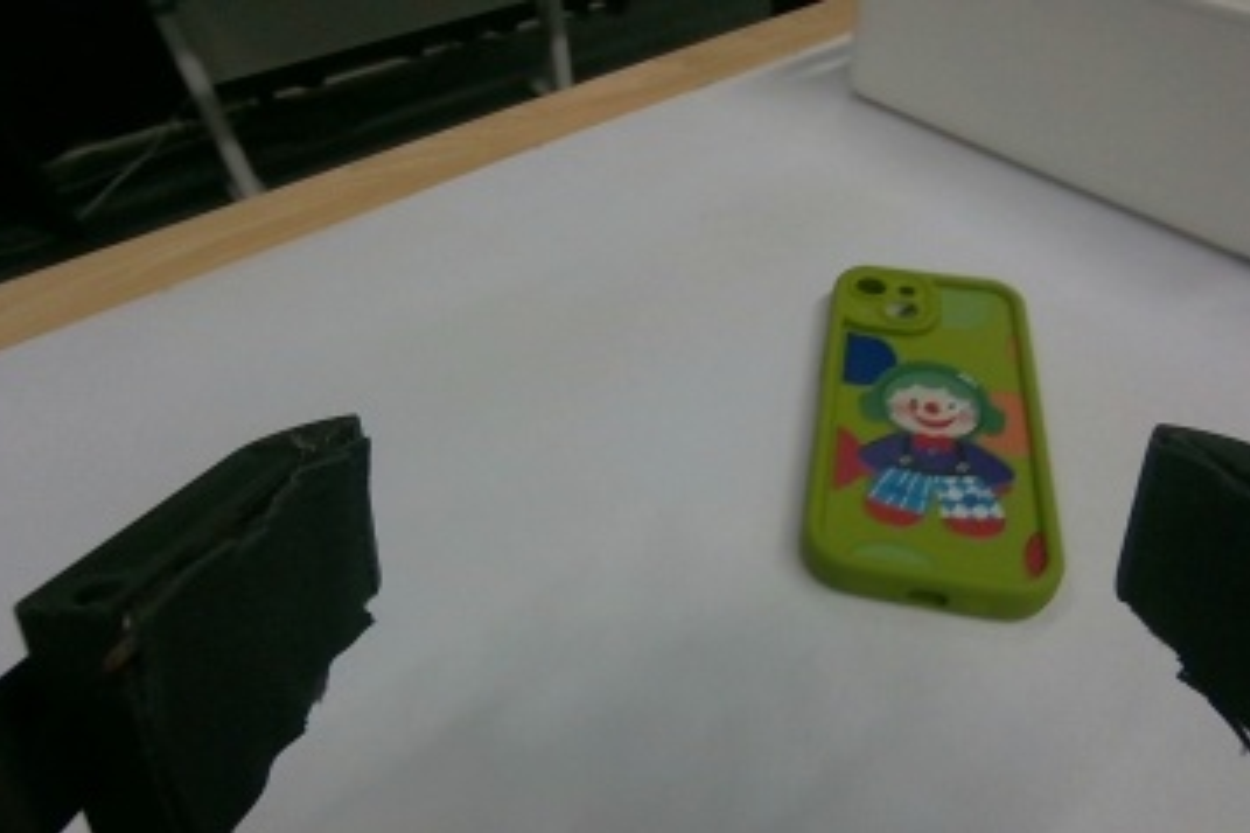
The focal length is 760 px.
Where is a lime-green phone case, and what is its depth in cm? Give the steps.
Location: (929, 512)
Endpoints: (819, 427), (1044, 455)
Size in the image = √((1044 − 819)² + (455 − 427)²) = 227 px
Actual size ≈ 7.3 cm
Distance = focal length × actual size ÷ size in the image = 760 × 7.3 ÷ 227 = 24.4 cm
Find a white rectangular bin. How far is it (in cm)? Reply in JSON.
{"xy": [1220, 113], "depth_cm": 30.7}
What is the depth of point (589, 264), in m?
0.346
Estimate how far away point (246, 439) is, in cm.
27.8
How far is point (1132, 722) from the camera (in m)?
0.201
